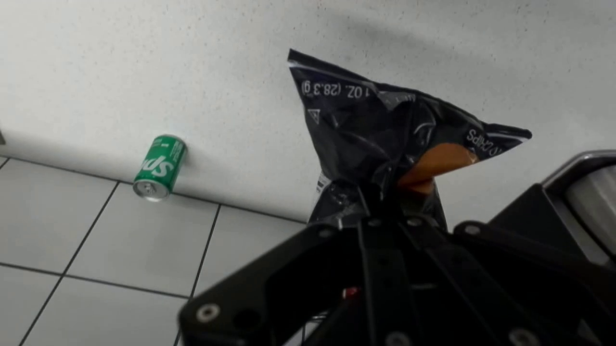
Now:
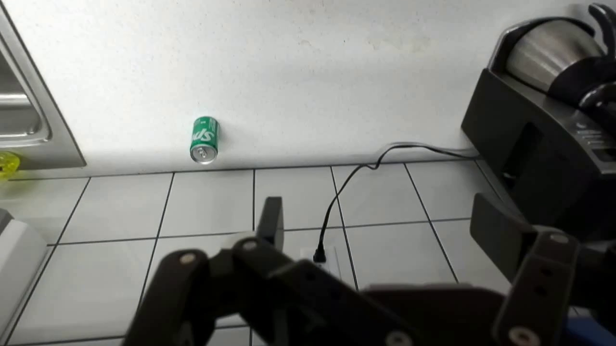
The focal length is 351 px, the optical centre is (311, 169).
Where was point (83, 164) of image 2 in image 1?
[2, 142]
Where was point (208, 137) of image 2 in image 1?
[163, 171]
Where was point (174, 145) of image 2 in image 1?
[125, 154]
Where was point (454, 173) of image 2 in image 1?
hidden
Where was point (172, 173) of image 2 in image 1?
[116, 182]
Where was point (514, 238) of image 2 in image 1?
on the gripper
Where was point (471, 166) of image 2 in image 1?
hidden
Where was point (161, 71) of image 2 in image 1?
[123, 69]
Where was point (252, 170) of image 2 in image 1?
[217, 205]
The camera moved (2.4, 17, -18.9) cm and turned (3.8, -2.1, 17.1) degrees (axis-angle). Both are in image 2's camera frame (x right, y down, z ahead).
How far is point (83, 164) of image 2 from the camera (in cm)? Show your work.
In image 1: (2, 142)
Lens distortion: small
Without the rotation = (2, 142) rotated by (-3.8, 2.1, -17.1) degrees = (31, 253)
Shift in y = 253 - 164 = 89 px
Pixels from centre = 253 - 169 = 84 px
Depth = (focal length * move down - pixels from centre * move ahead) / shift = (351 * 17 - 84 * (-18.9)) / 89 = (5967 - (-1587.6)) / 89 = 7554.6 / 89 = 84.9 cm
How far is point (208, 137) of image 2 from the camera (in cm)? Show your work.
In image 1: (163, 171)
Lens distortion: small
Without the rotation = (163, 171) rotated by (-3.8, 2.1, -17.1) degrees = (187, 235)
Shift in y = 235 - 137 = 98 px
Pixels from centre = 235 - 169 = 66 px
Depth = (focal length * move down - pixels from centre * move ahead) / shift = (351 * 17 - 66 * (-18.9)) / 98 = (5967 - (-1247.4)) / 98 = 7214.4 / 98 = 73.6 cm
